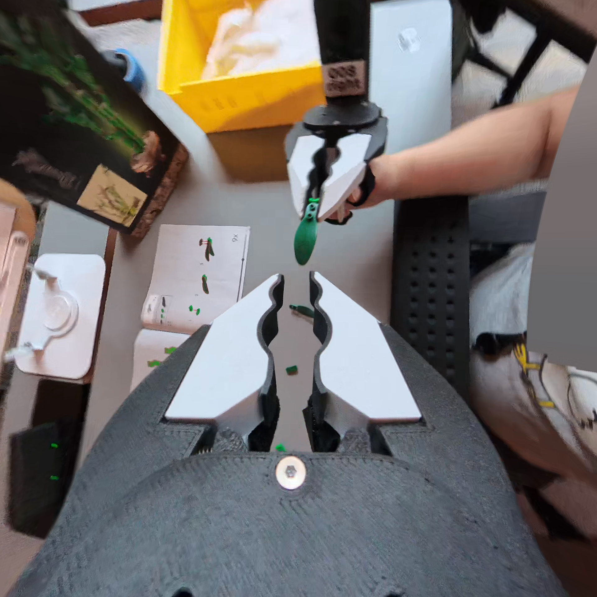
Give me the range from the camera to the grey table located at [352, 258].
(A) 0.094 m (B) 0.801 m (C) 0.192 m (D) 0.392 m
D
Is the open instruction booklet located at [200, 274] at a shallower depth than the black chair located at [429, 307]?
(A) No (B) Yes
A
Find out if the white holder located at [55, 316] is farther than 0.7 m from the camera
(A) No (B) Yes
A
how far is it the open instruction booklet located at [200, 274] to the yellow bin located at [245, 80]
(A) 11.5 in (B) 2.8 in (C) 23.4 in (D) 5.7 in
A
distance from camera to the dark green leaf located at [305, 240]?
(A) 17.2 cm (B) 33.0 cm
A
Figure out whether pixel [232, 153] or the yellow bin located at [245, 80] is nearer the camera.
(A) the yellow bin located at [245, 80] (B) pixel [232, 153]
A
